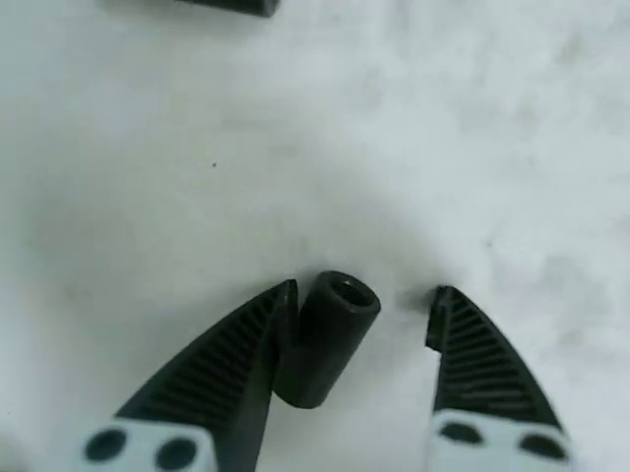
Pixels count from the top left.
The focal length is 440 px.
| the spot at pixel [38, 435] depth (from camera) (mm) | 175 |
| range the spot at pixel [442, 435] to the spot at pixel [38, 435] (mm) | 172 |
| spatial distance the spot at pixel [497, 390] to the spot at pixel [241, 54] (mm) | 107 |
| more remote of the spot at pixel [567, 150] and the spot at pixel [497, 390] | spot at pixel [567, 150] |
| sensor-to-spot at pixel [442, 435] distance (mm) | 76 |
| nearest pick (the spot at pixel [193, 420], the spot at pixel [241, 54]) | spot at pixel [193, 420] |
